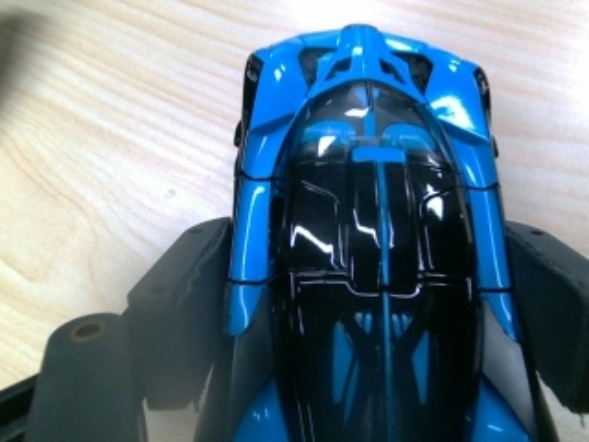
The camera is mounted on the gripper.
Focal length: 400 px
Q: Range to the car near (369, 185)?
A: The camera is 74 mm from the car near (369, 185).
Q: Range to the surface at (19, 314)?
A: The camera is 138 mm from the surface at (19, 314).
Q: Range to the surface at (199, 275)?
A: The camera is 71 mm from the surface at (199, 275).
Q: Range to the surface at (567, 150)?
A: The camera is 129 mm from the surface at (567, 150).
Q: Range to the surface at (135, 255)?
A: The camera is 141 mm from the surface at (135, 255).
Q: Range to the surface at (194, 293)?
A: The camera is 68 mm from the surface at (194, 293).
